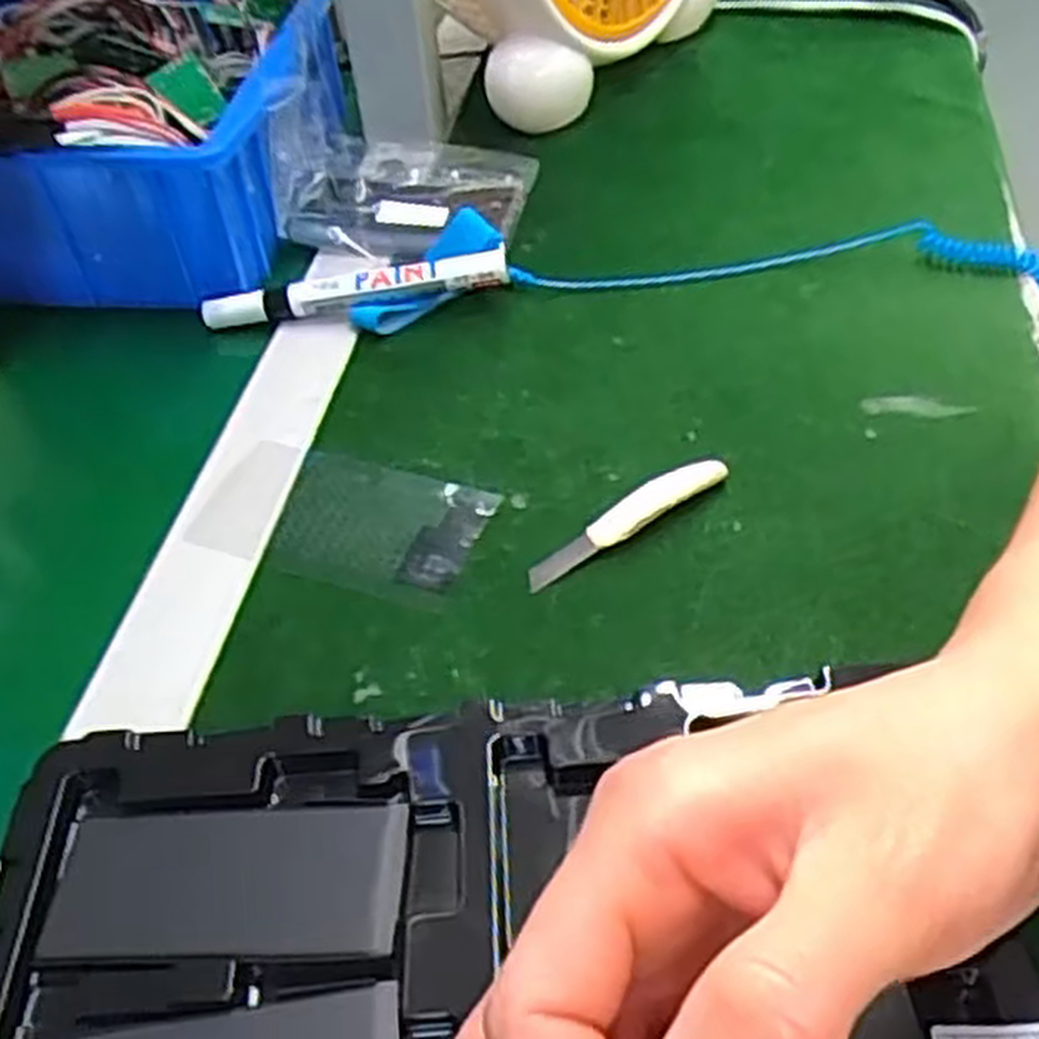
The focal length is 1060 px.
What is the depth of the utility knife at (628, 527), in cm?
38.4
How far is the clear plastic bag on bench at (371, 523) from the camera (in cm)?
40.3
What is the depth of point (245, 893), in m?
0.29
